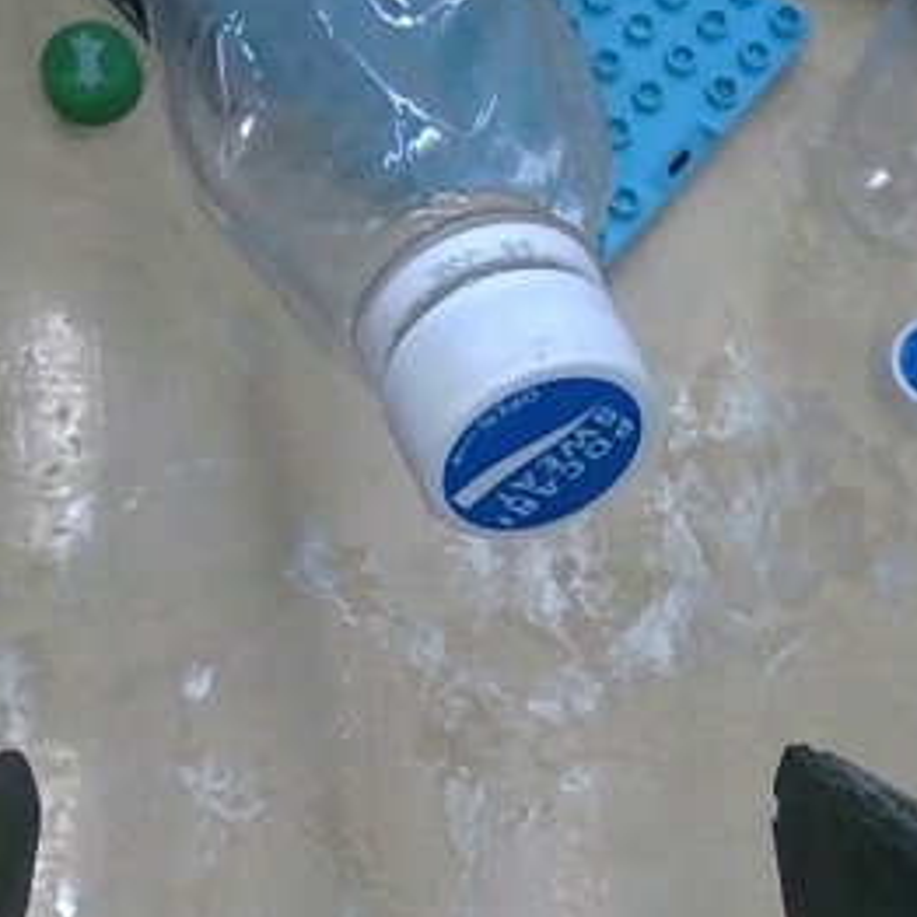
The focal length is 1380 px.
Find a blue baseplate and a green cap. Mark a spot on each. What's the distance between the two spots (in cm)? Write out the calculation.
Blue baseplate: pixel (687, 36), depth ≈ 41.3 cm
Green cap: pixel (89, 64), depth ≈ 40.9 cm
Difference across the image ≈ 18.0 cm
Depth difference = 41.3 − 40.9 = 0.4 cm
Total distance = √(difference across the image² + depth difference²) = √(18.0² + 0.4²) = 18.0 cm
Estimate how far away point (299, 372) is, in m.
0.408
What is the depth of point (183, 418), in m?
0.404
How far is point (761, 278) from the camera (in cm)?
42.0
